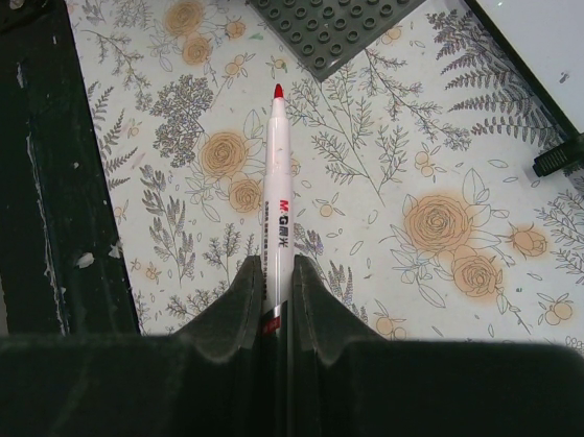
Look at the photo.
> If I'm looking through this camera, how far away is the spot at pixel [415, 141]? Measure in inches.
11.6 inches.
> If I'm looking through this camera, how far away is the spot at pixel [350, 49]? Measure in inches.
12.3 inches.
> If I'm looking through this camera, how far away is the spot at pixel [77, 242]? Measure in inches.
13.9 inches.
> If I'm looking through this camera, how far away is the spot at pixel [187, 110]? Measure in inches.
13.8 inches.
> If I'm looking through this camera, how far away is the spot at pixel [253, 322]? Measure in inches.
3.3 inches.
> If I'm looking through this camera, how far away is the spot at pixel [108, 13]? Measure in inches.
15.6 inches.
